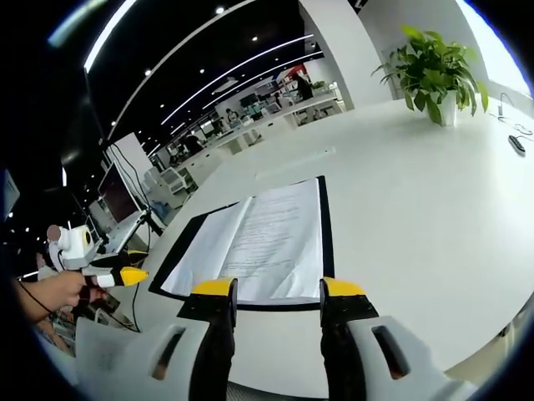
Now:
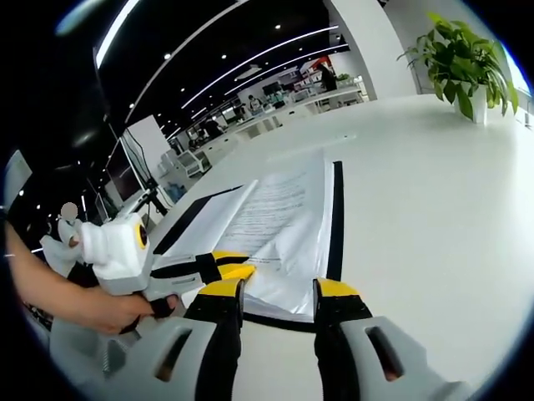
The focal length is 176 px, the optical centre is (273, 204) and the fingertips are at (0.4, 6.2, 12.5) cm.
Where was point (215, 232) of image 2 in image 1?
[223, 245]
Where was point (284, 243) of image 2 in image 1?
[289, 248]
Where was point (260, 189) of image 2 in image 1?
[256, 204]
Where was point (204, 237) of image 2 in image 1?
[213, 250]
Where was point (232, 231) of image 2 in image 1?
[238, 243]
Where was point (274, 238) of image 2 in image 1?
[279, 245]
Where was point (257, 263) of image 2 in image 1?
[268, 267]
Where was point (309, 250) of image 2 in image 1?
[312, 250]
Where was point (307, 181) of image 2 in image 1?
[298, 195]
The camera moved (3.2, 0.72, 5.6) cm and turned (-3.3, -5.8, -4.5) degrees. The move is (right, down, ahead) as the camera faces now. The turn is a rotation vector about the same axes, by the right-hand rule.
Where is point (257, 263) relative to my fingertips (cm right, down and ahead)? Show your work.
Same point in image 1: (268, 267)
Lens distortion: small
Without the rotation = (268, 267) rotated by (3.3, 5.8, 4.5) degrees = (281, 256)
Disparity in x = 281 − 257 = 24 px
Pixels from centre = 281 − 273 = 8 px
Depth = (focal length × move right − pixels from centre × move ahead) / disparity = (176 × 3.2 − 8 × 5.6) / 24 = (563.2 − 44.8) / 24 = 518.4 / 24 = 21.6 cm
Right of the camera ≈ -2.1 cm
Down from the camera ≈ 7.6 cm
From the fingertips = (right, down, depth) − fingertips = (-2.1, 7.6, 21.6) − (0.4, 6.2, 12.5) = (-2.5, 1.4, 9.1) cm
Between the fingers? no
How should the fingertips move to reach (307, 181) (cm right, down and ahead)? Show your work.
Same point in image 1: (298, 195)
Lens distortion: too large to triangulate
Estimated depth ≈ 32.4 cm
Right of the camera = (x − centre x) × depth / focal length = (307 − 273) × 32.4 / 176 = 6.3 cm
Down from the camera = (y − centre y) × depth / focal length = (181 − 204) × 32.4 / 176 = -4.2 cm
From the fingertips = (right, down, depth) − fingertips = (6.3, -4.2, 32.4) − (0.4, 6.2, 12.5) = (5.9, -10.4, 19.9) cm
Between the fingers? no
